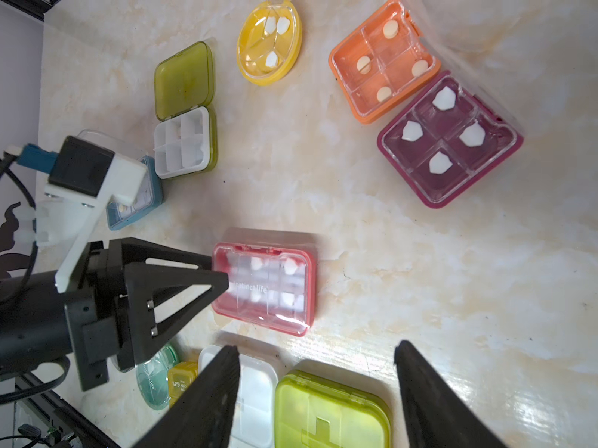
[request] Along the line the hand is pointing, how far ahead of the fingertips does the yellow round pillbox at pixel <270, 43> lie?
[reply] Roughly 235mm ahead of the tips.
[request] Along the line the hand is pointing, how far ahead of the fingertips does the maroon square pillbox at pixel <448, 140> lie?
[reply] Roughly 119mm ahead of the tips.
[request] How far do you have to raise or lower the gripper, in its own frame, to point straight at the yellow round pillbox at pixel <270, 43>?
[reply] The gripper's vertical error to the yellow round pillbox at pixel <270, 43>, expressed in its own frame, is 122mm up.
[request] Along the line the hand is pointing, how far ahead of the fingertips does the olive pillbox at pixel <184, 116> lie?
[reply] Roughly 252mm ahead of the tips.
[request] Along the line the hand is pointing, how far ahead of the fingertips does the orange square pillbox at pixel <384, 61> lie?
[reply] Roughly 167mm ahead of the tips.
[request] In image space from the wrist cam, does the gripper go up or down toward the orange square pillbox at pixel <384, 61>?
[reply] Shift up, then it points at the orange square pillbox at pixel <384, 61>.
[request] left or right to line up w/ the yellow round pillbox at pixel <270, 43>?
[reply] My answer: left.
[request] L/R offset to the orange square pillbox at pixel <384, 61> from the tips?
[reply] Looks like 51mm right.
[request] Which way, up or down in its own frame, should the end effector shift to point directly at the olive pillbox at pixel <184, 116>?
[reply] In the gripper's frame, pointing straight at the olive pillbox at pixel <184, 116> requires the gripper to move up.
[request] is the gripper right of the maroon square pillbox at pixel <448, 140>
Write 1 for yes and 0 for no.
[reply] 0
